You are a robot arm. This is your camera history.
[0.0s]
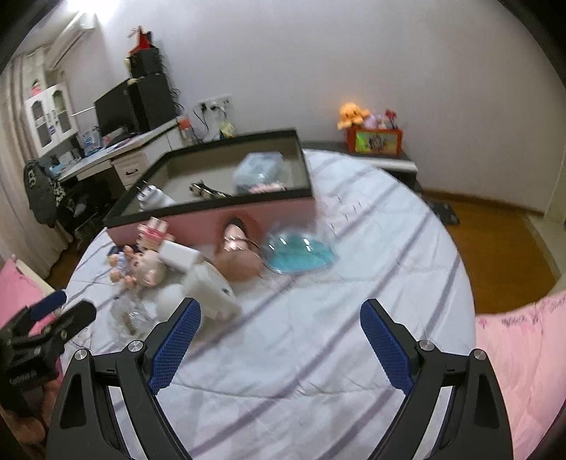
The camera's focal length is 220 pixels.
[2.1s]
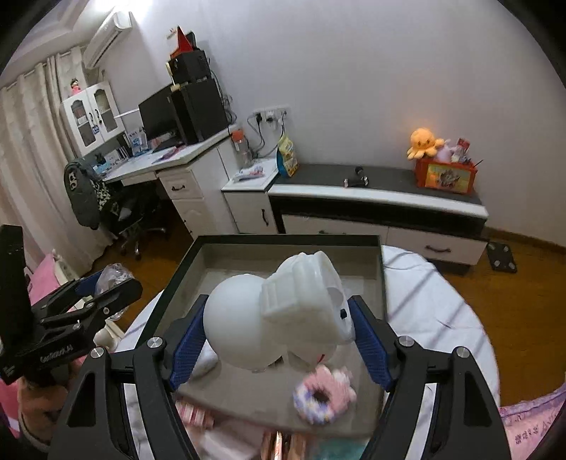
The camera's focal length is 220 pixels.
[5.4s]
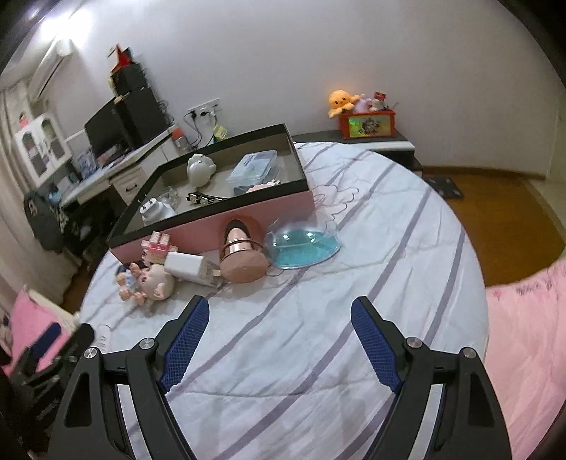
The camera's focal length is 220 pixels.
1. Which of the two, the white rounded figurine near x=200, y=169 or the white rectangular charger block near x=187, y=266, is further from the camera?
It would be the white rounded figurine.
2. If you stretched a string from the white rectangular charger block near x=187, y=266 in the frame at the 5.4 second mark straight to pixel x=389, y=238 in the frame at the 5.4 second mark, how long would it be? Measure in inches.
Straight line: 7.8 inches.
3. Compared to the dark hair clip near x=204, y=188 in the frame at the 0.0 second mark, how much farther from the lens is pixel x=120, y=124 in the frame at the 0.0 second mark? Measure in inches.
It's 33.8 inches deeper.
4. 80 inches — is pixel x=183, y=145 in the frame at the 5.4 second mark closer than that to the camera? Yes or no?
yes
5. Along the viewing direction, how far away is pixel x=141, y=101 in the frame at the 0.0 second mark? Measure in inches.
I'd say 35.9 inches.
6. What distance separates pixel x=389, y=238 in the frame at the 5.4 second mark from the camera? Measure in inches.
I'd say 7.8 inches.
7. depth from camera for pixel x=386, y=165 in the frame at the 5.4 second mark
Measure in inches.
Maybe 11.4 inches.
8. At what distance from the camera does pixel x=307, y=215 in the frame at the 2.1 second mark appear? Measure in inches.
The camera is 44.7 inches from pixel x=307, y=215 in the frame at the 2.1 second mark.
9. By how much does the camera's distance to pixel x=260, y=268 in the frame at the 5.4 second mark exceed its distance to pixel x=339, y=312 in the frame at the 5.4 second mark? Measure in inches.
I'd say 1.6 inches.
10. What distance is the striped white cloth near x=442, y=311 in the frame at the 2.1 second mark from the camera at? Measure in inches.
Estimated at 8.3 inches.
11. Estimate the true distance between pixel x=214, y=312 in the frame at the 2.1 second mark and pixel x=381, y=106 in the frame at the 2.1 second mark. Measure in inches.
Roughly 48.9 inches.
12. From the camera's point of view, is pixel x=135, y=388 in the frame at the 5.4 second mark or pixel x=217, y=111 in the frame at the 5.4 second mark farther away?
My answer is pixel x=217, y=111 in the frame at the 5.4 second mark.
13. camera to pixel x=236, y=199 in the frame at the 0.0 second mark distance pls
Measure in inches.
That's 8.2 inches.
